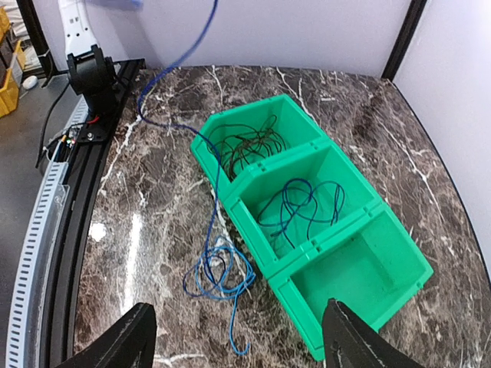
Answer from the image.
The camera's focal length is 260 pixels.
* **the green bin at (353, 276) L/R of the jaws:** Right
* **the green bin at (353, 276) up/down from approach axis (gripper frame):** 6.8in down
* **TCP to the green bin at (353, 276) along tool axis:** 7.2in
